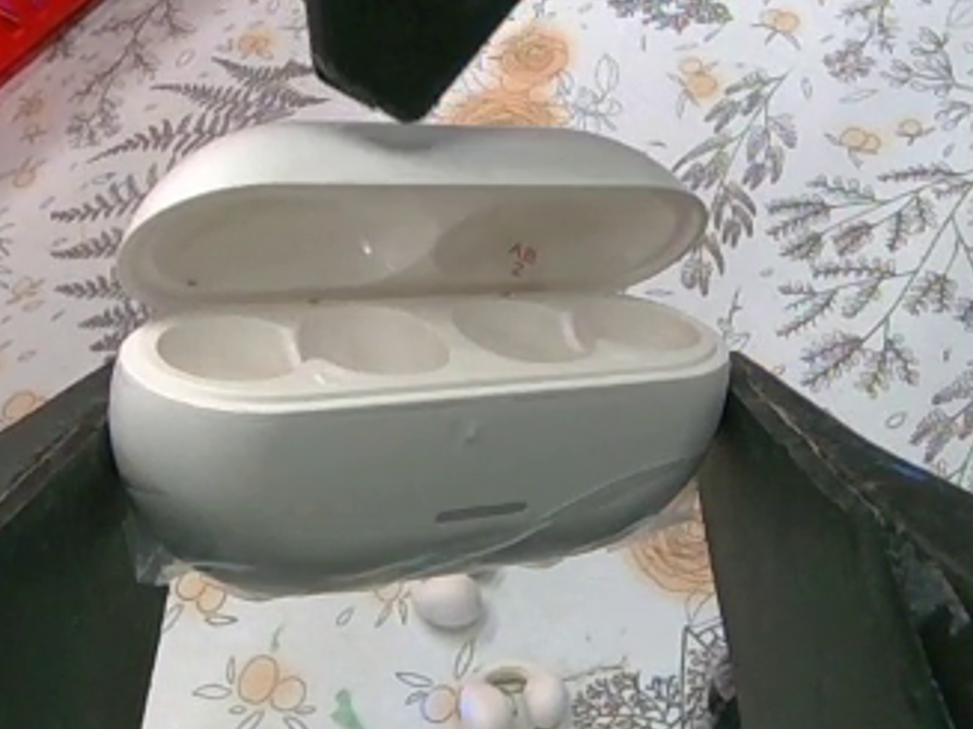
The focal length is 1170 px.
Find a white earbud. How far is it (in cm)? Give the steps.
Position in the image: (516, 688)
Edge pixels: (462, 725), (562, 679)
Size in pixels = sqrt((562 - 462)^2 + (725 - 679)^2) = 110 px
Actual size: about 2.8 cm
Depth = focal length * actual size / size in pixels = 1170 * 2.8 / 110 = 29.8 cm
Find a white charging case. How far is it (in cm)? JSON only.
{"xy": [391, 376], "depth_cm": 10.9}
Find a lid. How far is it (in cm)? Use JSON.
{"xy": [304, 206], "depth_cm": 11.4}
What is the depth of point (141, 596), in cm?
12.4
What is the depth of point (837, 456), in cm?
10.3
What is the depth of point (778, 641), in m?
0.111
